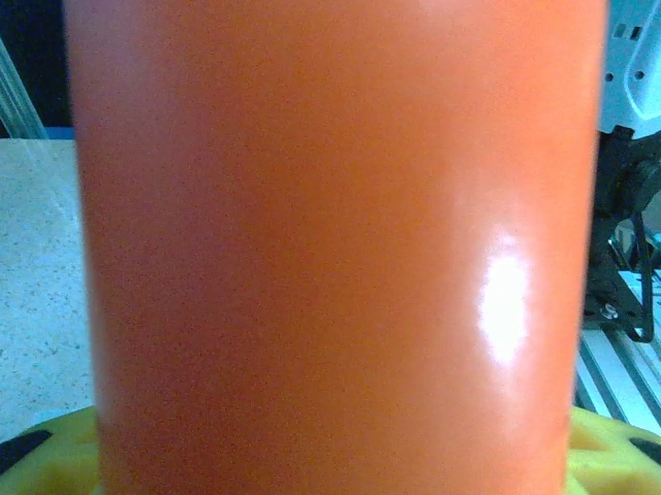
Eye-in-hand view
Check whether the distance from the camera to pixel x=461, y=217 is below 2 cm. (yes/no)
No.
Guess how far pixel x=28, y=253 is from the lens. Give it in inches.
16.6 in.
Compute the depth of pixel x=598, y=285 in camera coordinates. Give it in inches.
14.4 in.
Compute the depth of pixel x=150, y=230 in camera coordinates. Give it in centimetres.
4.5 cm.
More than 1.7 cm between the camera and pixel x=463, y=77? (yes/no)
Yes.
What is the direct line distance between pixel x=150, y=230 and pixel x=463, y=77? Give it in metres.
0.037 m.
